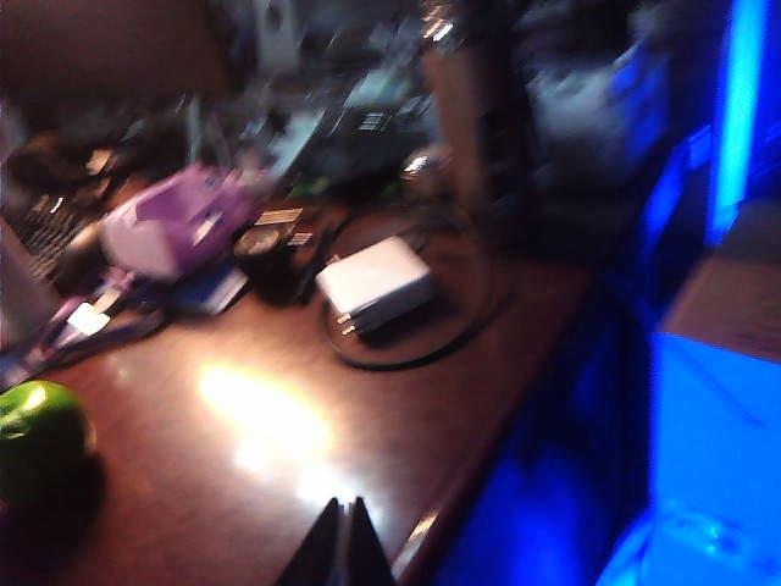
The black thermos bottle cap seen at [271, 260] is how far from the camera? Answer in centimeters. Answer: Approximately 54 cm.
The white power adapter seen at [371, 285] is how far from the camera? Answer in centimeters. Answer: Approximately 46 cm.
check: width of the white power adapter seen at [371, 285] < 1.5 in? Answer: No
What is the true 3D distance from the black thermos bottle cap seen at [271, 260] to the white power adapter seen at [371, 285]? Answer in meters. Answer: That's roughly 0.13 m.
